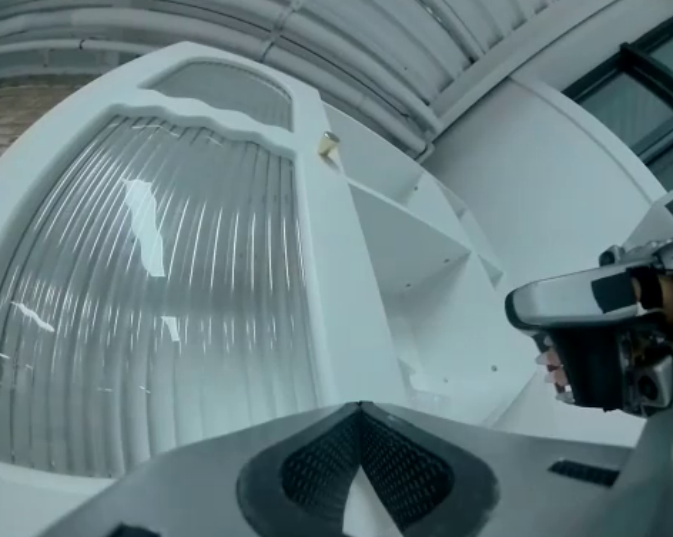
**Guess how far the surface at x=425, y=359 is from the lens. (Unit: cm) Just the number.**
47.9

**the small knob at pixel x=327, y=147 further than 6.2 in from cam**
Yes

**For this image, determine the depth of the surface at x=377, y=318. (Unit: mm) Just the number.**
143

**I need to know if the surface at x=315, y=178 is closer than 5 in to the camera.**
No

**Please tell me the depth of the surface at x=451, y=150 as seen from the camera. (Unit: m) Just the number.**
1.182

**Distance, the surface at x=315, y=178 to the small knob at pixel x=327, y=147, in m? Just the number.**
0.055

